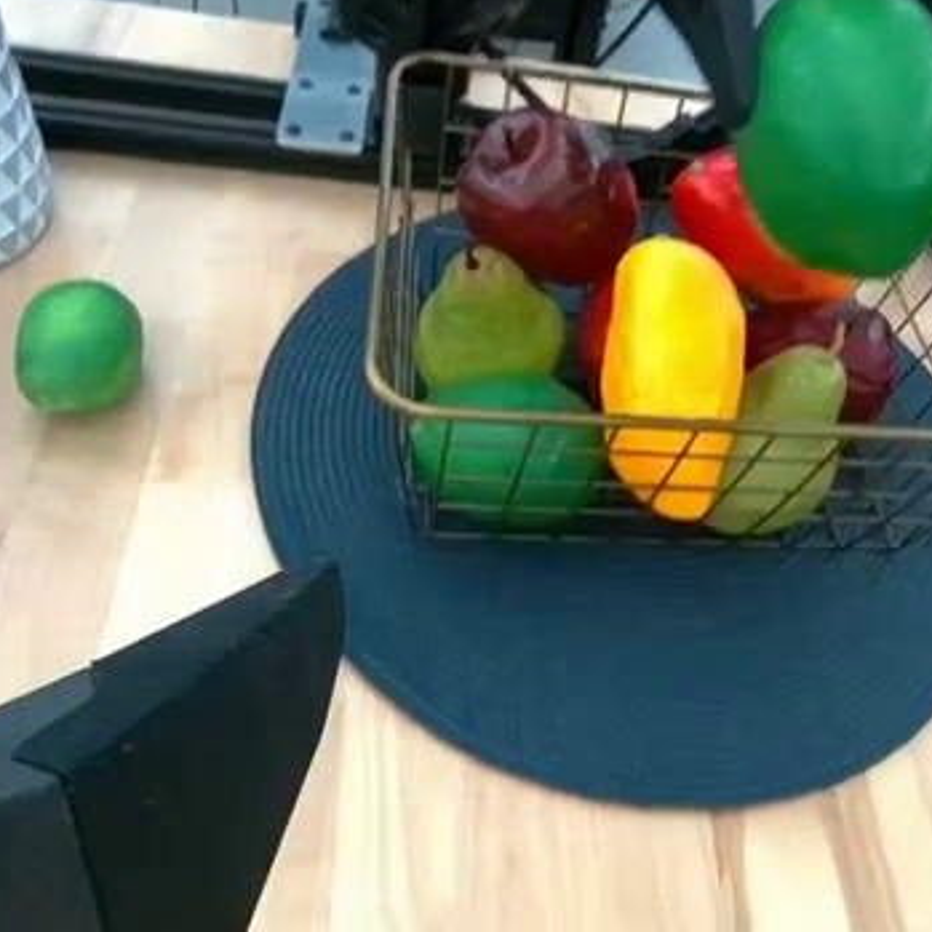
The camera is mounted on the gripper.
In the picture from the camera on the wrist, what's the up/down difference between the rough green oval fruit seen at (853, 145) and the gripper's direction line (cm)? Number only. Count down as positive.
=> -5.6
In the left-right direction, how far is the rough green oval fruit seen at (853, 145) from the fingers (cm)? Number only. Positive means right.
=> +6.3
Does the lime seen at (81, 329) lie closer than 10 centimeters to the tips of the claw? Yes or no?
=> no
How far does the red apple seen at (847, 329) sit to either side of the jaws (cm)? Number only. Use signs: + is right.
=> +12.0
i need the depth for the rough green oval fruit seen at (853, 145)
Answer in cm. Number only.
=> 22.6
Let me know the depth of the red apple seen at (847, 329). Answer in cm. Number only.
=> 41.4
